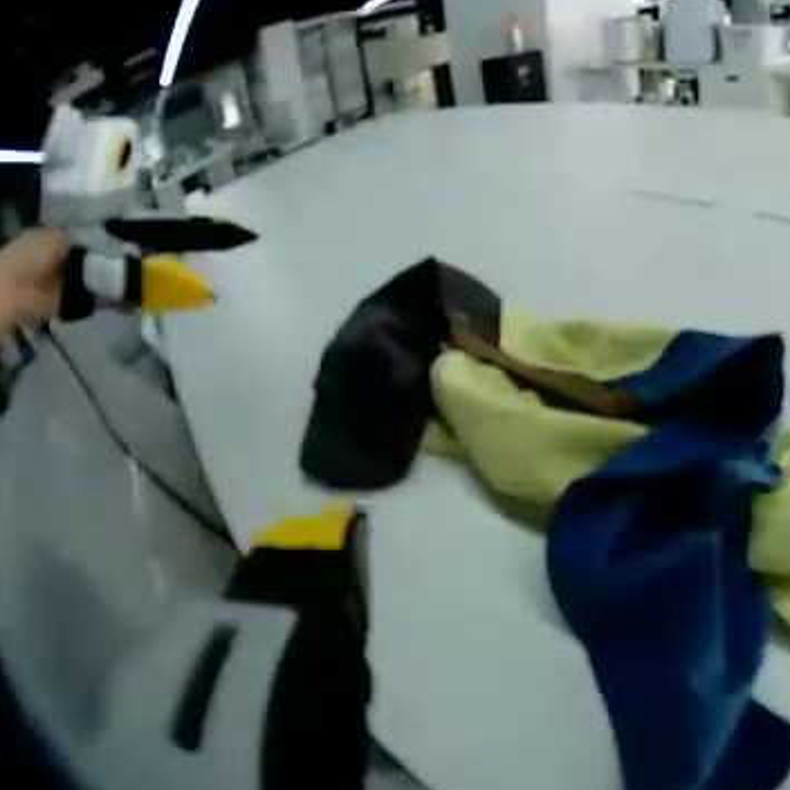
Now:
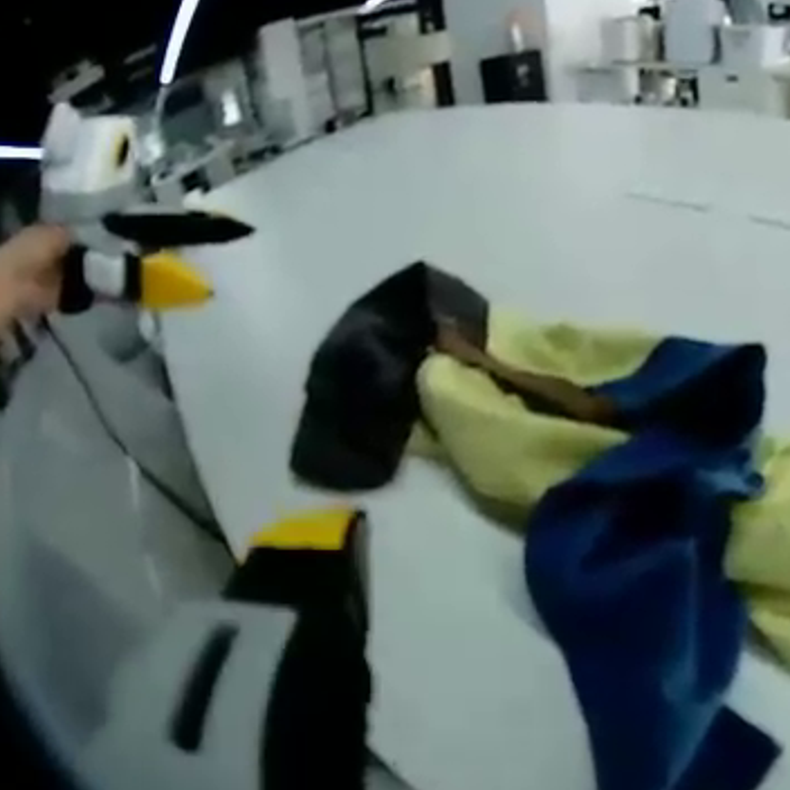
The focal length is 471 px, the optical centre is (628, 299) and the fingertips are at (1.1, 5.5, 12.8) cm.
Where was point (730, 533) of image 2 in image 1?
[752, 523]
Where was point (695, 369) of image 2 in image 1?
[712, 361]
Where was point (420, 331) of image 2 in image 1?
[433, 327]
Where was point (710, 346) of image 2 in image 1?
[726, 339]
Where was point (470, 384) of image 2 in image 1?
[485, 380]
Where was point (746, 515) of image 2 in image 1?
[766, 506]
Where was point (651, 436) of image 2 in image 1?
[673, 429]
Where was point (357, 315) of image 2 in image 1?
[368, 312]
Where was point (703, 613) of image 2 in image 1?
[729, 604]
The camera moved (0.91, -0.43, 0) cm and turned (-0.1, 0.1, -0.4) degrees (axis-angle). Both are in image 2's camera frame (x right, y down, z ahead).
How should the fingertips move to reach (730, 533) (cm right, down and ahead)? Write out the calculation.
Same point in image 1: (752, 523)
Lens distortion: too large to triangulate
Depth by eye ≈ 18.7 cm
Right of the camera ≈ 4.5 cm
Down from the camera ≈ 10.3 cm
Offset = (right, down, depth) - fingertips = (4.5, 10.3, 18.7) - (1.1, 5.5, 12.8) = (3.4, 4.8, 5.9) cm
Between the fingers? no
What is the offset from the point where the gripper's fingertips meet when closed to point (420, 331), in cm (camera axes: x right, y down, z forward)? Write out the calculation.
Same point in image 1: (433, 327)
Lens distortion: too large to triangulate
Depth by eye ≈ 29.4 cm
Right of the camera ≈ -14.0 cm
Down from the camera ≈ 2.1 cm
Offset = (right, down, depth) - fingertips = (-14.0, 2.1, 29.4) - (1.1, 5.5, 12.8) = (-15.1, -3.4, 16.6) cm
Between the fingers? no
